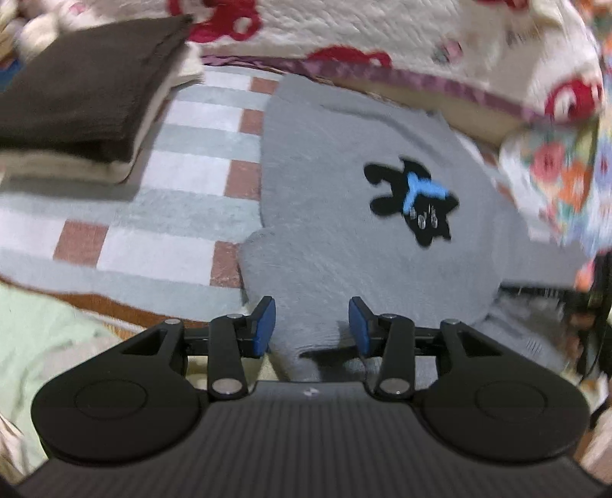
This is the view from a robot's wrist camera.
### Work out how far the spot at pixel column 135, row 363 is from the camera's viewpoint.
[1] 11.2 centimetres [2] 6.1 centimetres
[2]

### Work out how far the spot at pixel column 108, row 145 is from the camera's viewpoint.
[1] 23.9 centimetres [2] 49.7 centimetres
[1]

### Work out how far the spot at pixel column 391, row 225 is from the camera's viewpoint.
[1] 39.4 centimetres [2] 62.6 centimetres
[1]

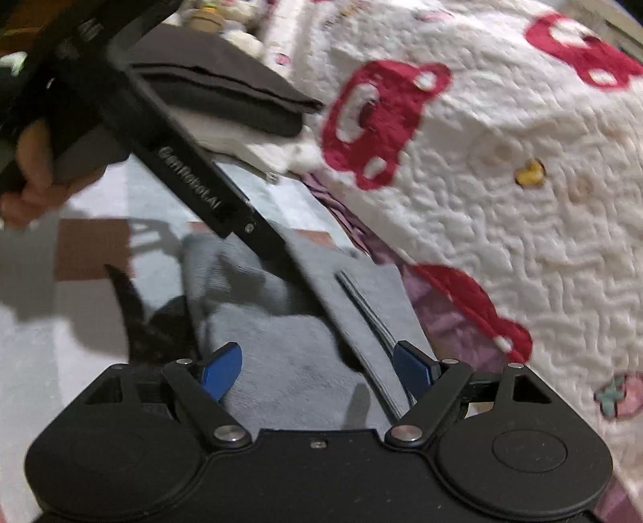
### Work out how far the spot at pixel column 91, row 299 is from the camera's viewpoint.
[1] 3.4 centimetres [2] 1.6 centimetres [3] 7.5 centimetres [4] 16.5 centimetres
[4]

### Work out how far the spot at pixel column 245, row 126 is from the camera's viewpoint.
[1] 12.0 centimetres [2] 35.7 centimetres [3] 20.7 centimetres
[2]

### Work out how far the spot at pixel column 66, row 236 is from the camera's viewpoint.
[1] 17.9 centimetres [2] 9.0 centimetres
[1]

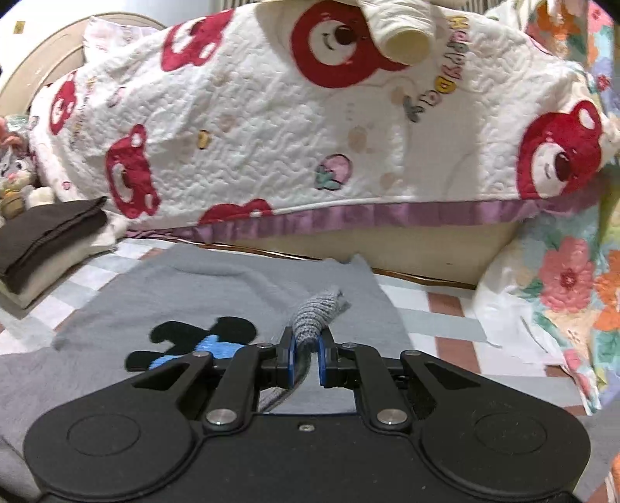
### Work out how far the spot at pixel column 174, row 214 is from the camera's viewpoint.
[1] 45.6 centimetres [2] 64.0 centimetres
[2]

### Work out how far the spot at pixel column 441, row 57 is from the camera's viewpoint.
[1] 52.9 centimetres [2] 24.7 centimetres [3] 36.2 centimetres [4] 16.9 centimetres
[3]

### Work out how far the spot at pixel column 496, row 319 is from the camera's viewpoint.
[1] 87.9 centimetres [2] 21.3 centimetres [3] 43.3 centimetres
[3]

